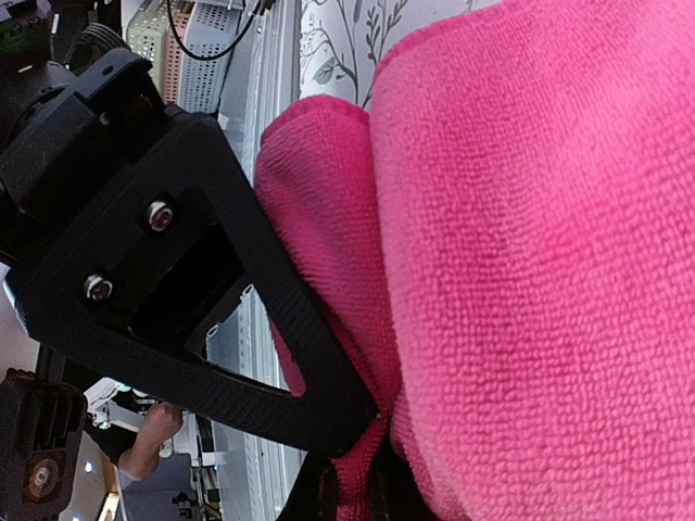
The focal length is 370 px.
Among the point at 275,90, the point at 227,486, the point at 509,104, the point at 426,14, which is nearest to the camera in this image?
the point at 509,104

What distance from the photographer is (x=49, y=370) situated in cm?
8.7

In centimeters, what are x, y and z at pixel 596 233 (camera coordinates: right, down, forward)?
(3.1, -0.3, 3.9)

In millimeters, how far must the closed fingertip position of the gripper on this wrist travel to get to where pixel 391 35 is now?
138

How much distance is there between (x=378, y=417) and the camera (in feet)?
0.251

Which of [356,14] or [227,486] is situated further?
[227,486]

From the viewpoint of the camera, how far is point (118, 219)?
0.218 feet

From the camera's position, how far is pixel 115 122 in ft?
0.242

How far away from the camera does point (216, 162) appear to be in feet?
0.242

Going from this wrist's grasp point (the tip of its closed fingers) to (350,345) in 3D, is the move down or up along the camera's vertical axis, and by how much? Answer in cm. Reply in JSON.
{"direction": "up", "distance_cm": 3.3}

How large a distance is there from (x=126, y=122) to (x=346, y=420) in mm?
87

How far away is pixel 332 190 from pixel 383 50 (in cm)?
8.5

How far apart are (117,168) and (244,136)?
328 mm

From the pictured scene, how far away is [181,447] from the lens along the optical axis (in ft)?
2.730

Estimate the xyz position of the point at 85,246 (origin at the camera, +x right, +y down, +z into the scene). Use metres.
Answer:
(-0.054, -0.002, 0.063)

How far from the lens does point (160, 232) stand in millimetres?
74

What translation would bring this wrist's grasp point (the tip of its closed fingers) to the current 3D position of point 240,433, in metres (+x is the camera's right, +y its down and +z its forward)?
(-0.112, 0.127, 0.245)

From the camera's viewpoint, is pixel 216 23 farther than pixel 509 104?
Yes

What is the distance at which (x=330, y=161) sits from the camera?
71 mm

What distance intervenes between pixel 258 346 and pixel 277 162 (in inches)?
8.52

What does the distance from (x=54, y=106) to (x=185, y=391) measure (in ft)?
0.232

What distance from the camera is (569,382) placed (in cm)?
3.9

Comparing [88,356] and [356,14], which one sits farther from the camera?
[356,14]

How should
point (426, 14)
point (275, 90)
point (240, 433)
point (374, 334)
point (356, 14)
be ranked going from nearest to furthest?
point (374, 334) → point (426, 14) → point (356, 14) → point (275, 90) → point (240, 433)

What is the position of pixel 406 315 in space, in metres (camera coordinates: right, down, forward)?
(0.009, 0.009, 0.055)

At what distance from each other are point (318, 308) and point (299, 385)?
0.056 ft

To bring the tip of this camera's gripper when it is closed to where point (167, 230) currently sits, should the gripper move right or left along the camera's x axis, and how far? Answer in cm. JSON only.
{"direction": "left", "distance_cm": 4.2}
